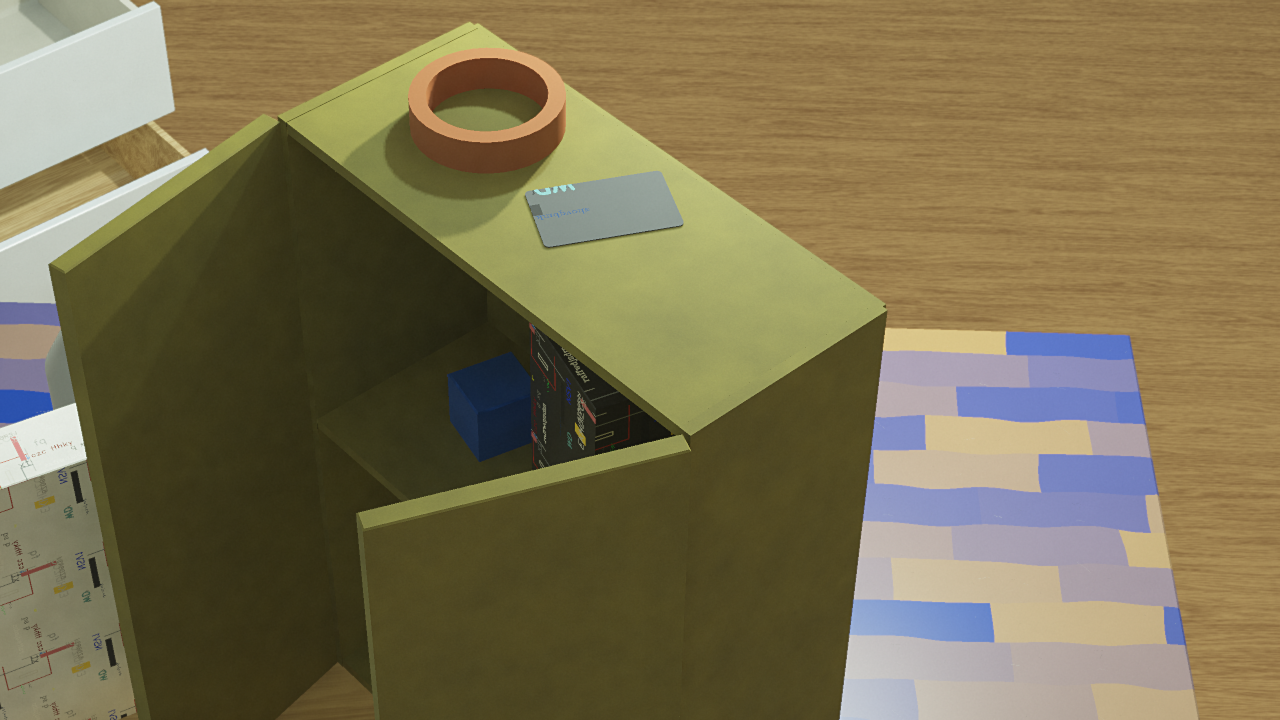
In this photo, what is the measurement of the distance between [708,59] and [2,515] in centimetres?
237.0

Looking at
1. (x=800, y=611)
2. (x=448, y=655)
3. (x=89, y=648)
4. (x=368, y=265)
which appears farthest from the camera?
(x=89, y=648)

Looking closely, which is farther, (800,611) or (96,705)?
(96,705)

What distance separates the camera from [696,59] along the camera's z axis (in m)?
3.86

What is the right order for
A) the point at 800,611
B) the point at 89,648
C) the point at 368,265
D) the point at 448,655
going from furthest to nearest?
the point at 89,648, the point at 368,265, the point at 800,611, the point at 448,655

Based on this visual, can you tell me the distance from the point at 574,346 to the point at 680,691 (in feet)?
0.75

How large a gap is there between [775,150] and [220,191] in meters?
2.27

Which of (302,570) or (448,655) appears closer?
(448,655)

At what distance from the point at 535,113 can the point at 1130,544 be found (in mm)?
725

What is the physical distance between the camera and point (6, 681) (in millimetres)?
1736

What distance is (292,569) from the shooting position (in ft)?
5.74

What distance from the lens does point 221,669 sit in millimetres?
1727

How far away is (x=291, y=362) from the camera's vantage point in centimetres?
163.2

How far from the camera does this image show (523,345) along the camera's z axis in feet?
5.69

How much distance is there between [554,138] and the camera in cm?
148.3

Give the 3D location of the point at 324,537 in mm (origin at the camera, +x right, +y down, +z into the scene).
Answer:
(-232, 131, 1770)

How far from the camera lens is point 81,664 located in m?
1.76

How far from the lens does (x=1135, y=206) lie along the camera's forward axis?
361.0 cm

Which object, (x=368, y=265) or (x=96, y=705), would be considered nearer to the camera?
(x=368, y=265)

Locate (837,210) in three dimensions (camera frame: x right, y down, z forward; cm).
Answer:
(29.5, -22.3, 359.1)

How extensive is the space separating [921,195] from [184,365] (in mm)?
2221

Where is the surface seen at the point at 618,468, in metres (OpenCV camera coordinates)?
(-0.012, 0.058, 1.289)

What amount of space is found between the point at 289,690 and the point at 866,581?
0.47 metres
